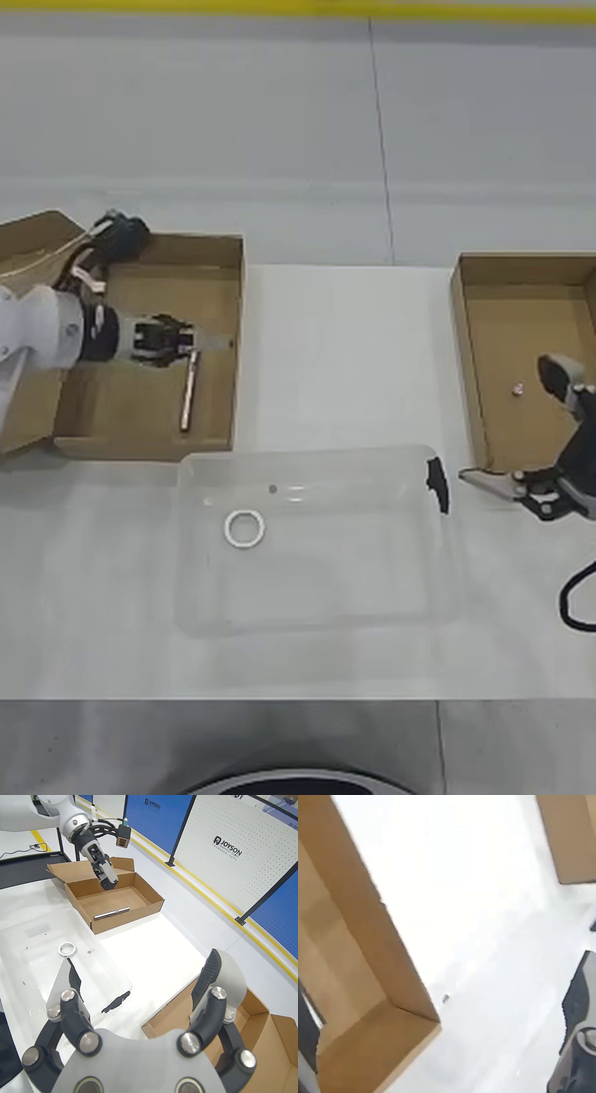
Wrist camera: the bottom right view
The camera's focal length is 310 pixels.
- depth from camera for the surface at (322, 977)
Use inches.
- around 9.9 in
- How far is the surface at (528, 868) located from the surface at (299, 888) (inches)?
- around 12.7 in
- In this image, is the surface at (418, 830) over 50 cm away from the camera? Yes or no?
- no
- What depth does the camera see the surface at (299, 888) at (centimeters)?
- around 23.2 cm
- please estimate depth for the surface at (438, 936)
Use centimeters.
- around 34.0 cm
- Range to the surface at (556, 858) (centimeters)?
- around 46.5 cm
